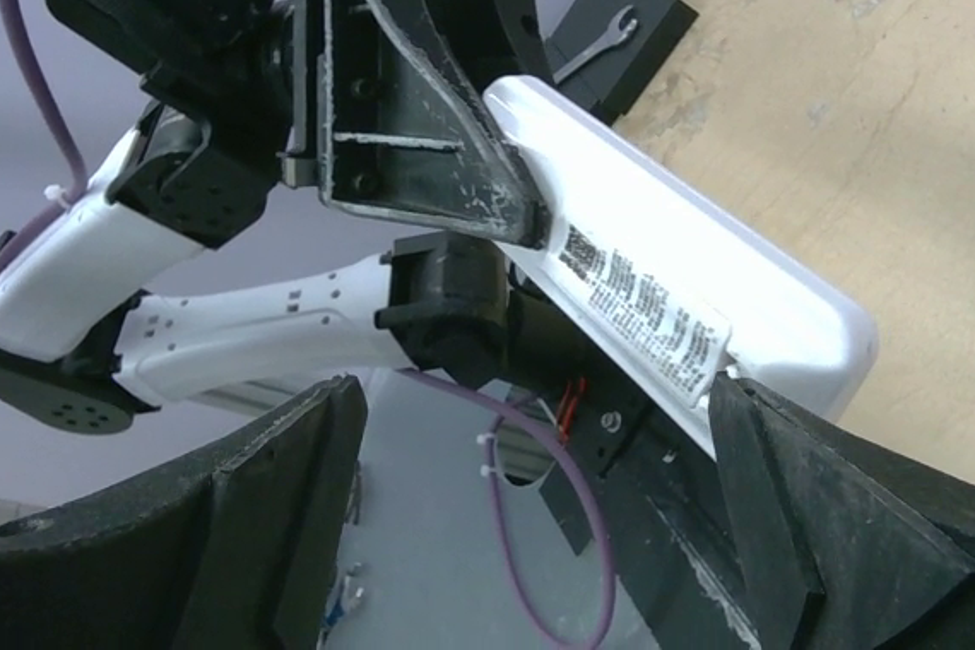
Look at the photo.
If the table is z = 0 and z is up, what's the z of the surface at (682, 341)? 21.3 centimetres
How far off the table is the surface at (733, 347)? 21.2 centimetres
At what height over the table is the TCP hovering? 24.4 centimetres
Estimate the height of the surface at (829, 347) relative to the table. 20.4 centimetres
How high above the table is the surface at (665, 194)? 22.2 centimetres
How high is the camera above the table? 32.8 centimetres
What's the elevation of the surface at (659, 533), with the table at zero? 0.0 centimetres
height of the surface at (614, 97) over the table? 1.7 centimetres
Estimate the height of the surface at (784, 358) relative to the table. 20.8 centimetres
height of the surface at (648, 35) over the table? 2.4 centimetres
